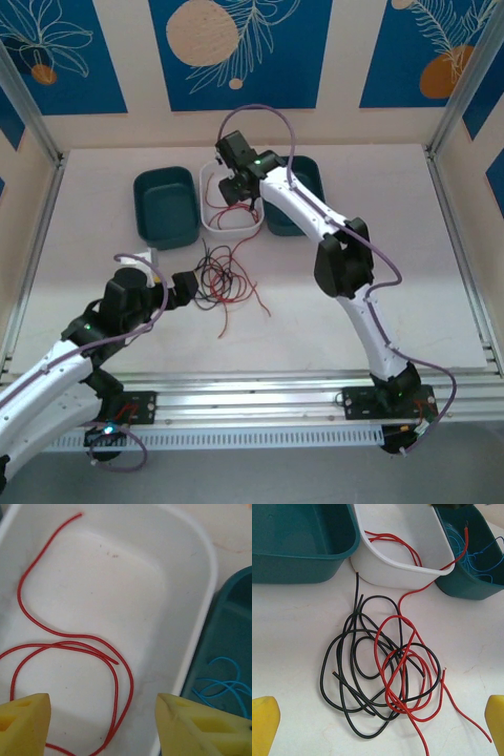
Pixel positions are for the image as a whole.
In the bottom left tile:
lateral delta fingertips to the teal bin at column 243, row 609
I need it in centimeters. Something like 15.2 cm right.
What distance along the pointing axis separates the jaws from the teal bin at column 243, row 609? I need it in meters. It's 0.141 m.
